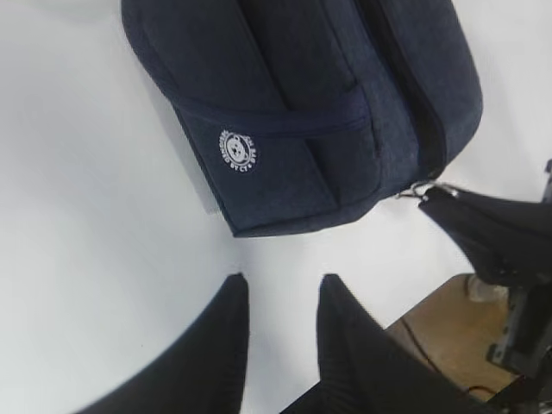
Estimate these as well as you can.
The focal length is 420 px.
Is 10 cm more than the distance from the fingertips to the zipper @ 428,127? Nope.
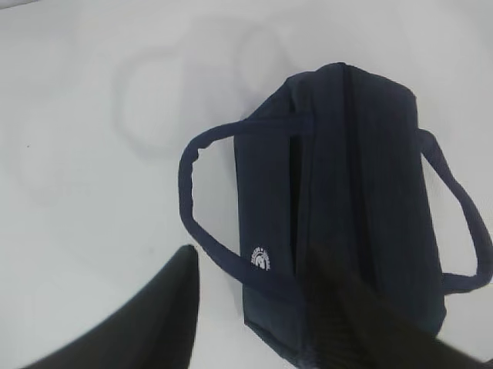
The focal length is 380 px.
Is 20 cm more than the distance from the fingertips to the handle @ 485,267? Nope.
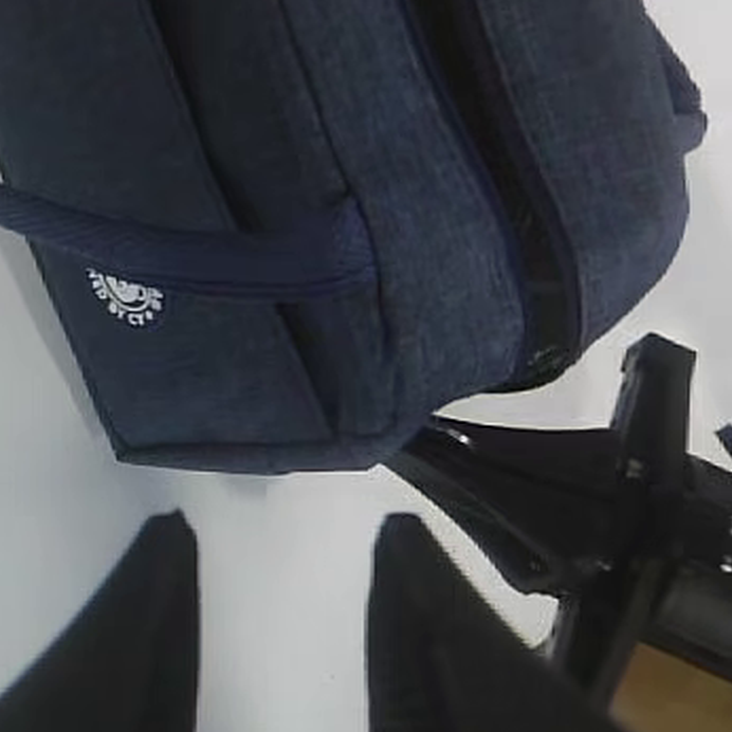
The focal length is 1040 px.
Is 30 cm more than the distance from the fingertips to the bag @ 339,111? Yep.
